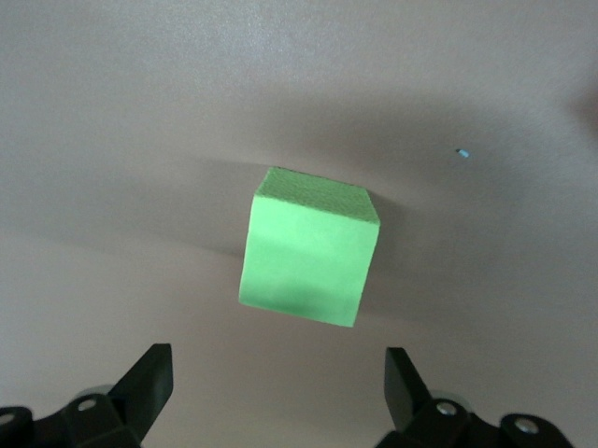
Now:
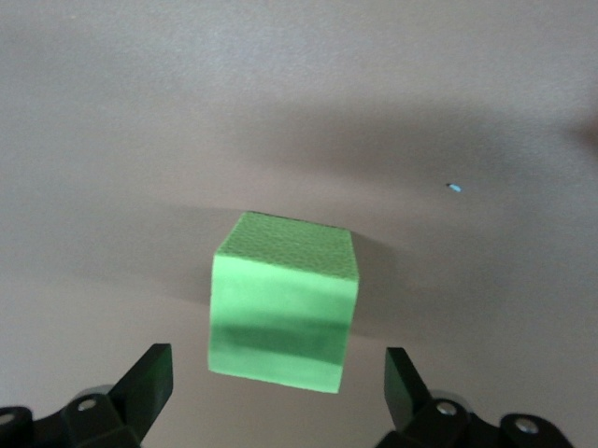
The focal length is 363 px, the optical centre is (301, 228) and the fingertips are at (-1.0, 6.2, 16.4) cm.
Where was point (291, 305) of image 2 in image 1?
[319, 244]
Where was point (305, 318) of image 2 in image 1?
[329, 256]
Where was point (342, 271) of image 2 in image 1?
[365, 216]
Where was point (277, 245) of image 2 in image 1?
[306, 194]
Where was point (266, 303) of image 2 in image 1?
[297, 241]
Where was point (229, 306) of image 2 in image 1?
[263, 243]
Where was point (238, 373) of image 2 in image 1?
[265, 306]
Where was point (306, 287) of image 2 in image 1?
[334, 227]
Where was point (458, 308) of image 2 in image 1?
[458, 264]
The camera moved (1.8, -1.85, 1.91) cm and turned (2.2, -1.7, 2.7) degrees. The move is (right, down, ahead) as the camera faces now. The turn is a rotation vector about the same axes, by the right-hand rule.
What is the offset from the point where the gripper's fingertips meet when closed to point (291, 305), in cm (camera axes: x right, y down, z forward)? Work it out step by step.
Same point in image 1: (319, 244)
Lens distortion: small
With the camera's turn undone = (319, 244) rotated by (-2.2, 1.7, -2.7) degrees = (331, 257)
Parallax in y = 257 - 305 = -48 px
Pixels from centre = 257 - 228 = 29 px
Depth = (focal length * move down - pixels from centre * move ahead) / parallax = (363 * (-1.85) - 29 * 1.91) / (-48) = (-671.55 - 55.39) / (-48) = -726.94 / (-48) = 15.1 cm
Right of the camera = (x - centre x) * depth / focal length = (291 - 301) * 15.1 / 363 = -0.4 cm
Down from the camera = (y - centre y) * depth / focal length = (305 - 228) * 15.1 / 363 = 3.2 cm
Offset = (right, down, depth) - fingertips = (-0.4, 3.2, 15.1) - (-1.0, 6.2, 16.4) = (0.6, -3.0, -1.3) cm
Is that point where the fingertips would close? no
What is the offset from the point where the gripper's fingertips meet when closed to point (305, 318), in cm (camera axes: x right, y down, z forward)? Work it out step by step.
Same point in image 1: (329, 256)
Lens distortion: small
With the camera's turn undone = (329, 256) rotated by (-2.2, 1.7, -2.7) degrees = (342, 269)
Parallax in y = 269 - 318 = -49 px
Pixels from centre = 269 - 228 = 41 px
Depth = (focal length * move down - pixels from centre * move ahead) / parallax = (363 * (-1.85) - 41 * 1.91) / (-49) = (-671.55 - 78.31) / (-49) = -749.86 / (-49) = 15.3 cm
Right of the camera = (x - centre x) * depth / focal length = (305 - 301) * 15.3 / 363 = 0.2 cm
Down from the camera = (y - centre y) * depth / focal length = (318 - 228) * 15.3 / 363 = 3.8 cm
Offset = (right, down, depth) - fingertips = (0.2, 3.8, 15.3) - (-1.0, 6.2, 16.4) = (1.2, -2.4, -1.1) cm
Is that point where the fingertips would close? no
